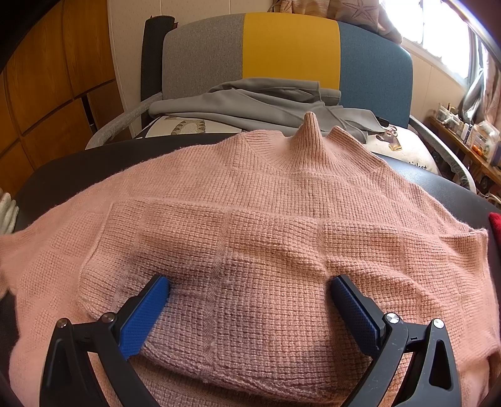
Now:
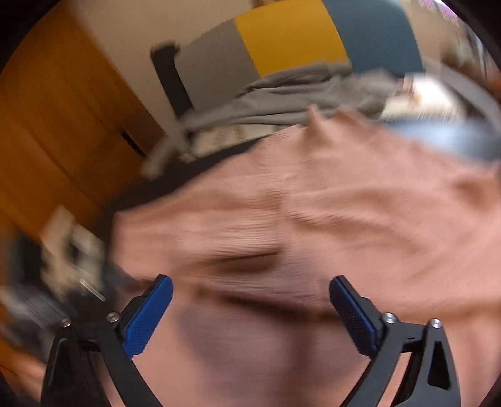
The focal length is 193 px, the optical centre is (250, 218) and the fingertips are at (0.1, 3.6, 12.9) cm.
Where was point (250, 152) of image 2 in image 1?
[220, 144]
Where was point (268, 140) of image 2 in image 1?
[243, 136]
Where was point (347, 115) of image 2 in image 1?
[347, 136]
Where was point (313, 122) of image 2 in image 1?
[310, 132]
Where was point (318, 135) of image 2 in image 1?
[314, 148]
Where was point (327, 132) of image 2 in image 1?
[324, 148]
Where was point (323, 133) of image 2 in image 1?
[320, 147]
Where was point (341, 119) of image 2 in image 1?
[339, 138]
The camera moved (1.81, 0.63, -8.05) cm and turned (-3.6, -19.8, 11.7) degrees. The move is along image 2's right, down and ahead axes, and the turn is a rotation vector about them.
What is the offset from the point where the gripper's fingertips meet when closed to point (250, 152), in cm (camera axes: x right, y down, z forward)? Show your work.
Same point in image 1: (220, 144)
Lens distortion: too large to triangulate
Depth ≈ 28.0 cm
Right of the camera ≈ -0.1 cm
Down from the camera ≈ -9.9 cm
From the fingertips = (right, down, depth) − fingertips = (-0.1, -9.9, 28.0) − (0.1, 3.6, 12.9) = (-0.2, -13.5, 15.1) cm
Between the fingers? no
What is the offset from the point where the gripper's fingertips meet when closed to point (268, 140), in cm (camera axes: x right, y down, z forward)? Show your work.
Same point in image 1: (243, 136)
Lens distortion: too large to triangulate
Depth ≈ 27.6 cm
Right of the camera ≈ 2.7 cm
Down from the camera ≈ -11.9 cm
From the fingertips = (right, down, depth) − fingertips = (2.7, -11.9, 27.6) − (0.1, 3.6, 12.9) = (2.6, -15.5, 14.7) cm
Between the fingers? no
